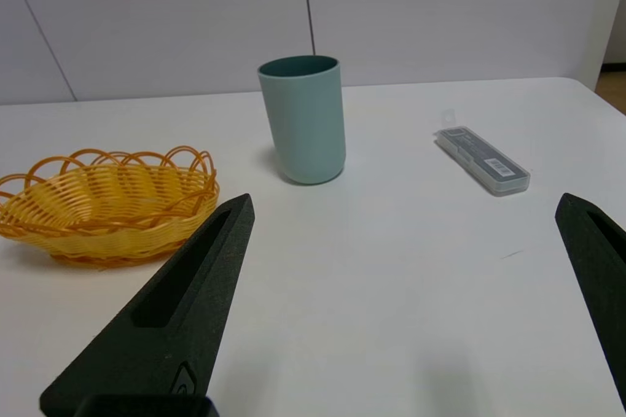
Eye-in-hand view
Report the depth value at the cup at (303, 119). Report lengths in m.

That's 0.343 metres.

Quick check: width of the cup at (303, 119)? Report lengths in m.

Probably around 0.066 metres.

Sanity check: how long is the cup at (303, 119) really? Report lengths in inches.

Around 4.8 inches, longest side.

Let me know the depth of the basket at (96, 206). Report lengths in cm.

Its depth is about 35.2 centimetres.

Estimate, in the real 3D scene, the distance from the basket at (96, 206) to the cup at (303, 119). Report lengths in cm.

Approximately 20.1 centimetres.

